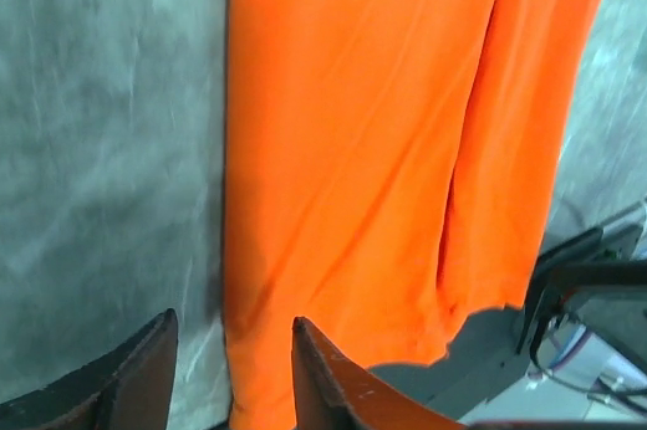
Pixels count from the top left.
Input: Please estimate the fingertips' distance from the cloth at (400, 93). In inches, please. Reply in plain English.
Output: About 4.1 inches straight-line.
